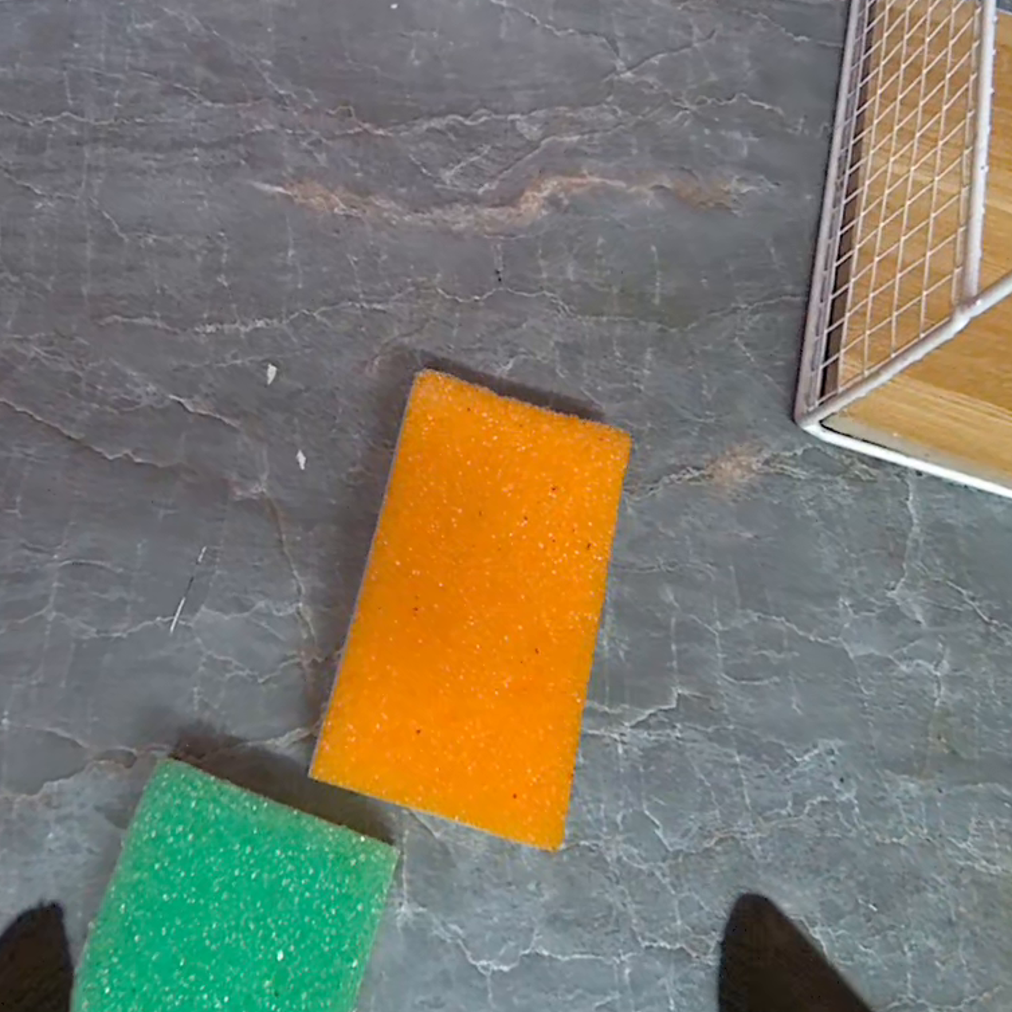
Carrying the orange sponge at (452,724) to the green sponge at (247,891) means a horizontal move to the left in the frame.
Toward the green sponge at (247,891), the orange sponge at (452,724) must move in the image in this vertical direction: down.
